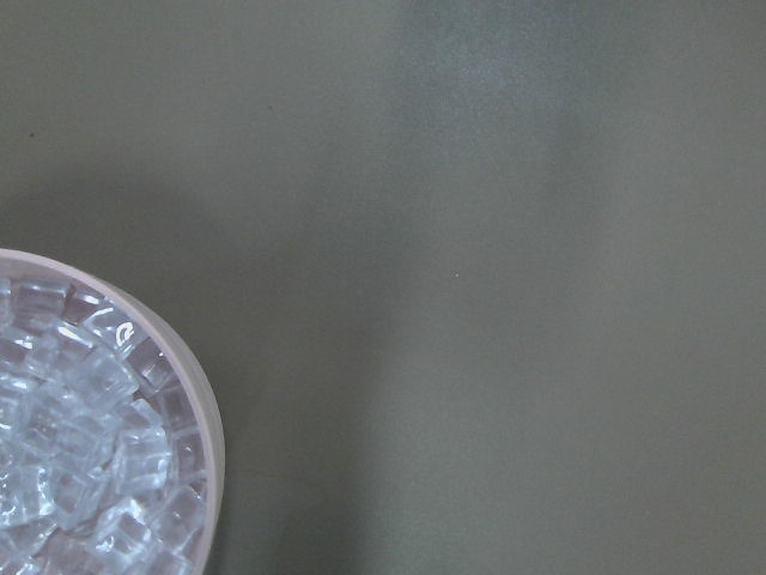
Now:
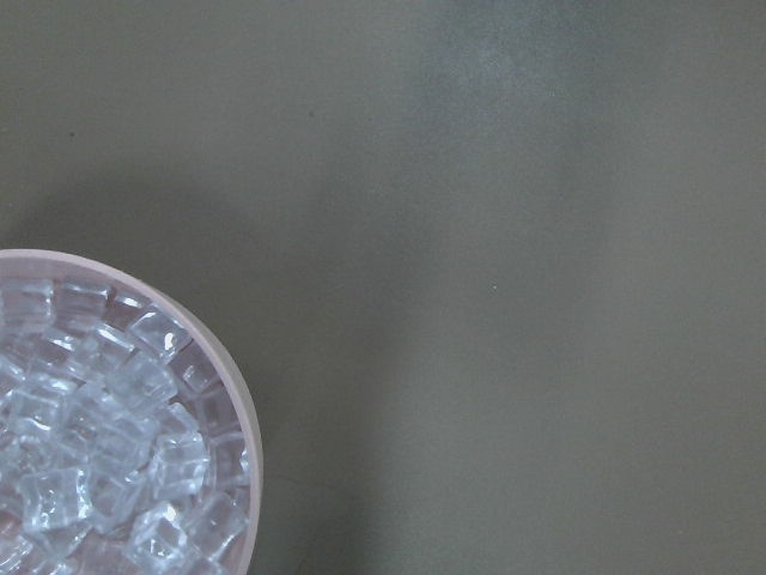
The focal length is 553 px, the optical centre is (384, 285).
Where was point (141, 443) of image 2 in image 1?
[103, 439]
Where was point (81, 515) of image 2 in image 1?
[43, 512]
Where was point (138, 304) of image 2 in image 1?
[97, 301]
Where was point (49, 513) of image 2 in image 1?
[10, 511]
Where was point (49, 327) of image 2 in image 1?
[9, 327]
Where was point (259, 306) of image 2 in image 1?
[223, 301]
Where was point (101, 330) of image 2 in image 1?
[60, 327]
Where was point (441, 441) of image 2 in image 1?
[407, 430]
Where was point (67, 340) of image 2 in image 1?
[28, 339]
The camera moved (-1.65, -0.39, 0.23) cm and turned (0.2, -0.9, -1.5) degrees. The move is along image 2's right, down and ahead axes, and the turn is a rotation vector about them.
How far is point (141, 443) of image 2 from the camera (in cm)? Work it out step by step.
In image 1: (103, 439)
Lens distortion: small
With the camera's turn undone = (103, 439) rotated by (-0.2, 0.9, 1.5) degrees = (110, 433)
Parallax in x = 110 - 141 = -31 px
Pixels from centre = 110 - 384 = -274 px
Depth = (focal length × move right - pixels from centre × move ahead) / parallax = (553 × (-1.65) - (-274) × 0.23) / (-31) = (-912.45 - (-63.02)) / (-31) = -849.43 / (-31) = 27.4 cm
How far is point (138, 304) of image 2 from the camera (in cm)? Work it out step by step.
In image 1: (97, 301)
Lens distortion: small
With the camera's turn undone = (97, 301) rotated by (-0.2, 0.9, 1.5) degrees = (108, 295)
Parallax in x = 108 - 138 = -30 px
Pixels from centre = 108 - 384 = -276 px
Depth = (focal length × move right - pixels from centre × move ahead) / parallax = (553 × (-1.65) - (-276) × 0.23) / (-30) = (-912.45 - (-63.48)) / (-30) = -848.97 / (-30) = 28.3 cm
